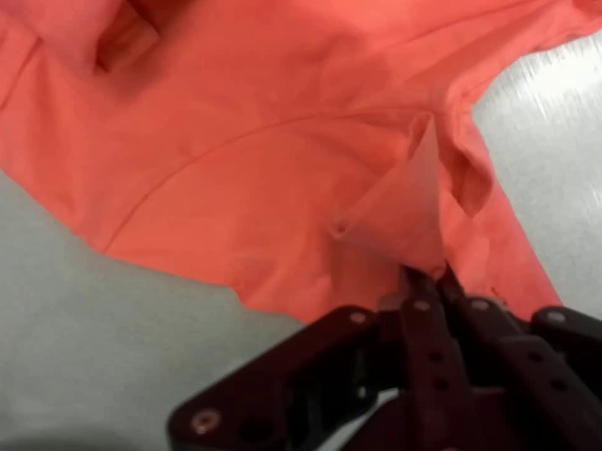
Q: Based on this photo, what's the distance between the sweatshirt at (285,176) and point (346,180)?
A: 2.9 cm
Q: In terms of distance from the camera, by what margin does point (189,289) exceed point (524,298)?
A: 4.3 cm
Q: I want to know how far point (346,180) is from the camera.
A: 21.3 cm
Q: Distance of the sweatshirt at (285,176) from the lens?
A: 21.9 cm
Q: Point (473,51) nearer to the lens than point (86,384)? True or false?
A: true
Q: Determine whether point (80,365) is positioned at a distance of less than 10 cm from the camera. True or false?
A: false
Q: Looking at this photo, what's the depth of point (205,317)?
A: 25.7 cm
